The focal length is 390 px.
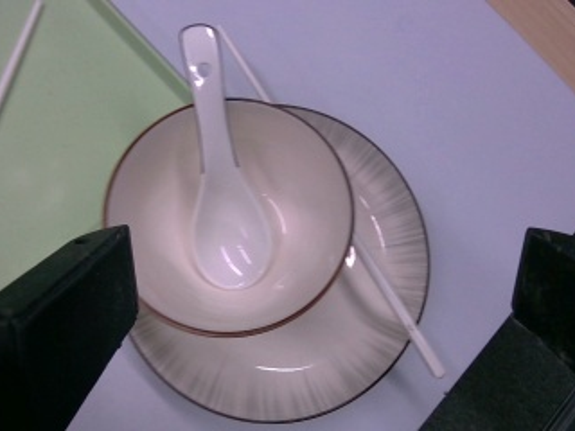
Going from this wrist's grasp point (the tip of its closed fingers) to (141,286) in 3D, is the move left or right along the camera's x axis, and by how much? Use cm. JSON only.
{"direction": "left", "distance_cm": 7.6}

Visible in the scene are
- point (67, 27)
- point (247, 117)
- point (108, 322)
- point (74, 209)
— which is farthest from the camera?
point (67, 27)

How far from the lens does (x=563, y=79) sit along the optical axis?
33.7 cm

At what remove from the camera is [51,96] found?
0.821 ft

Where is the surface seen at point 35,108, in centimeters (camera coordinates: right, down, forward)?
(-16.0, -6.8, 24.7)

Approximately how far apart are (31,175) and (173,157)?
0.10 metres

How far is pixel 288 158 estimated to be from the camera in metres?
0.22

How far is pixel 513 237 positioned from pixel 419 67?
0.14m

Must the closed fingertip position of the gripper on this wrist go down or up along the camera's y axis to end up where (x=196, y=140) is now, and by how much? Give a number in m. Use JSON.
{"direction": "up", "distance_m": 0.045}

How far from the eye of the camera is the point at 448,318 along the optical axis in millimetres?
259

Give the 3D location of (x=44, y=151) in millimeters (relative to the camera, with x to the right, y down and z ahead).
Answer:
(-151, -40, 242)

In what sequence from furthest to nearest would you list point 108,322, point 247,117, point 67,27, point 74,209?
point 67,27 > point 74,209 > point 247,117 > point 108,322

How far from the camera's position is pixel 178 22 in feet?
0.91

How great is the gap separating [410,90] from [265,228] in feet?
0.53

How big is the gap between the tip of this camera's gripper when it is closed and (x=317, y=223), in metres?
0.11

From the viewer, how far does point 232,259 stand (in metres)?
0.22

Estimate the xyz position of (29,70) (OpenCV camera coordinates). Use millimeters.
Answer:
(-167, -94, 252)

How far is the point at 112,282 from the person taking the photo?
0.265 ft

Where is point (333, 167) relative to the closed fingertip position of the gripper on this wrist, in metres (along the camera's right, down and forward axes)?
(0.013, -0.030, 0.083)

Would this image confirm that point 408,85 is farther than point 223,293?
Yes

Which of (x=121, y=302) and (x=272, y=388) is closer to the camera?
(x=121, y=302)

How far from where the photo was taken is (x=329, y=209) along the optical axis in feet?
0.68

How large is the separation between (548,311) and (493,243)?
0.22m

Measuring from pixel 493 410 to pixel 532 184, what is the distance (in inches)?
32.37

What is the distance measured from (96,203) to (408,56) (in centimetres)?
24.7

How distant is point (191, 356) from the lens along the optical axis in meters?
0.22
